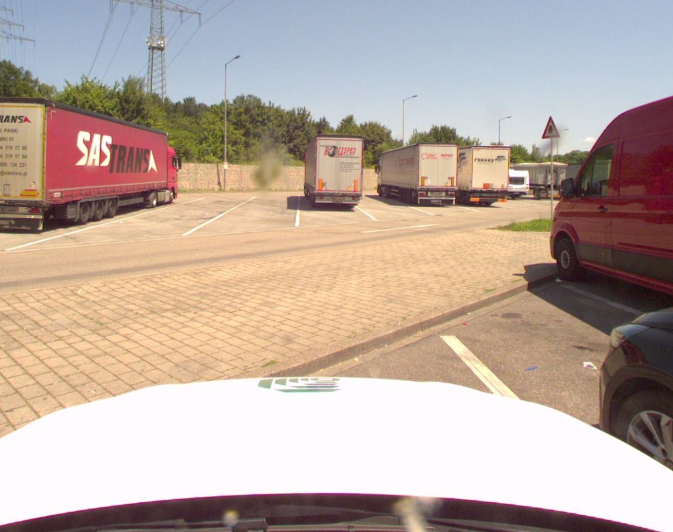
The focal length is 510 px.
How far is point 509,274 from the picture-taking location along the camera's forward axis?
27.8ft

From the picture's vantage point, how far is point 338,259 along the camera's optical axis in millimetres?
9518

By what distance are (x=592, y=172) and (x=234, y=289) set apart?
212 inches

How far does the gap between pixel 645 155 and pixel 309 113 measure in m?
57.6

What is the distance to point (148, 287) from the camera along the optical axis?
683cm

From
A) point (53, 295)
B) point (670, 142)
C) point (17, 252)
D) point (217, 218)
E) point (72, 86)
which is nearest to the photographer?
point (670, 142)

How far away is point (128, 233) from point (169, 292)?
10.1 meters

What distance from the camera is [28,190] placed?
559 inches

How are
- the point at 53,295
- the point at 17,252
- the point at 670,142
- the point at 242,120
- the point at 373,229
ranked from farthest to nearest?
the point at 242,120
the point at 373,229
the point at 17,252
the point at 53,295
the point at 670,142

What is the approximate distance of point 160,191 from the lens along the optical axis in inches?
1050

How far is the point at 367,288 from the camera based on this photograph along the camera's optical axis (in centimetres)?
703

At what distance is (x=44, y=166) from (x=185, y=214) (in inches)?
336

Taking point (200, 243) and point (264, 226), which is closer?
point (200, 243)

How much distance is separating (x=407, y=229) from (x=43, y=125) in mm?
11862

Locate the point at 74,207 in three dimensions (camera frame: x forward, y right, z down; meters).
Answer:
(16.41, -8.97, -1.95)

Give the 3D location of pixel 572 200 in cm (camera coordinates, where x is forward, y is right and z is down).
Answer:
(821, 364, -105)

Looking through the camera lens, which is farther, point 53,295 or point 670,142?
point 53,295

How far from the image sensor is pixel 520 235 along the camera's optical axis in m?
14.0

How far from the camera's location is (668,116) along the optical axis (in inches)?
232

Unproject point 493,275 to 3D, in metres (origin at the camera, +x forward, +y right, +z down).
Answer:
(8.37, 2.43, 0.11)

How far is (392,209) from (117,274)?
2275 cm

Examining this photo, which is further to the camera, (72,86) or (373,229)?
(72,86)

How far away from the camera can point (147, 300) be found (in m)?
6.02
